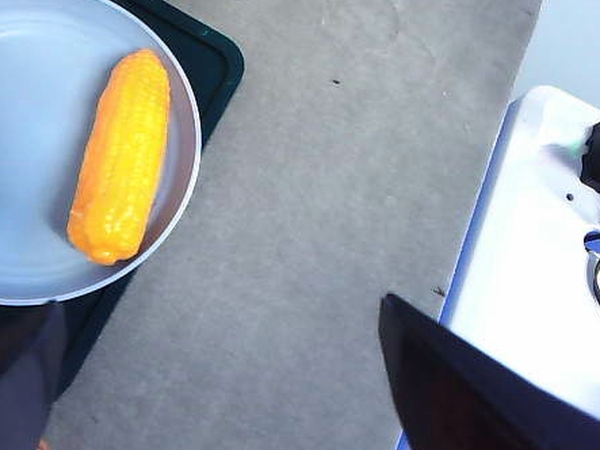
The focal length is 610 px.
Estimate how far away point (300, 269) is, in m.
0.41
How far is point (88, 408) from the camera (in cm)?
35.5
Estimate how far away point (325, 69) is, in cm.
45.6
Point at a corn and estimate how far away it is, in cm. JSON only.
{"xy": [121, 156], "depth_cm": 36.0}
